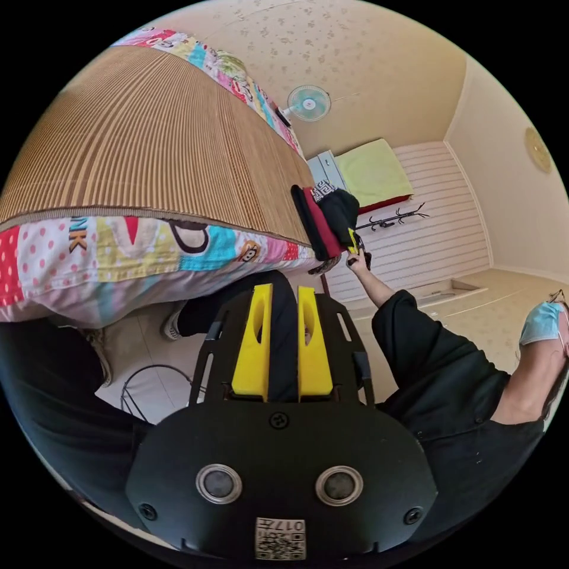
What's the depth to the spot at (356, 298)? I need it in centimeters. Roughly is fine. Around 269 cm
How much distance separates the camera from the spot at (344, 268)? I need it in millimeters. Around 2628 mm
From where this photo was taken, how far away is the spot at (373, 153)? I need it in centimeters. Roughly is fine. Around 180 cm
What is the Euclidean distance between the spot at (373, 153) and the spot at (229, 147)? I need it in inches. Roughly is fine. Around 103 in
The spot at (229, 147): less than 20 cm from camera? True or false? False
